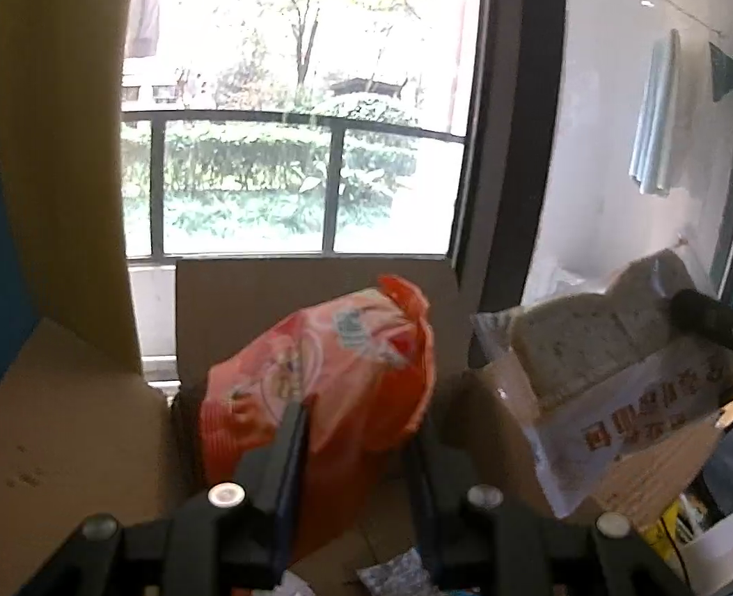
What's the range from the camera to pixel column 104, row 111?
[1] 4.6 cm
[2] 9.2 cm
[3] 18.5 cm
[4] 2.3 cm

3

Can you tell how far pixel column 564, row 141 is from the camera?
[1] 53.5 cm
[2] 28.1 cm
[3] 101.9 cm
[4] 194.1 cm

4

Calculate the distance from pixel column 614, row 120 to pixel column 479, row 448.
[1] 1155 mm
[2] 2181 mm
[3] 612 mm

2

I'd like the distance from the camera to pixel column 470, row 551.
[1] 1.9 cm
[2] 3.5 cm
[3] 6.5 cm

3

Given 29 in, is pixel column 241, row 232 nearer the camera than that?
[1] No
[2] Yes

1

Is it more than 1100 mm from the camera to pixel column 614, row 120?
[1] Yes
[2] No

1

